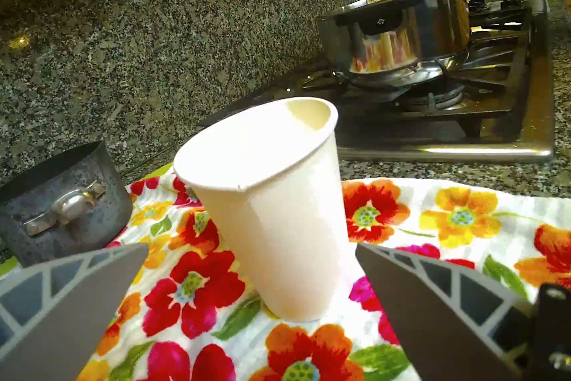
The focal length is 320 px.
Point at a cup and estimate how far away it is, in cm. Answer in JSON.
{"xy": [291, 235], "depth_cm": 14.3}
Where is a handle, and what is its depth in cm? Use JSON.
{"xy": [80, 201], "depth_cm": 18.8}
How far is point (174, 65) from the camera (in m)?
0.62
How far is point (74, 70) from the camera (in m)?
0.50
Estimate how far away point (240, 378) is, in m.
0.16
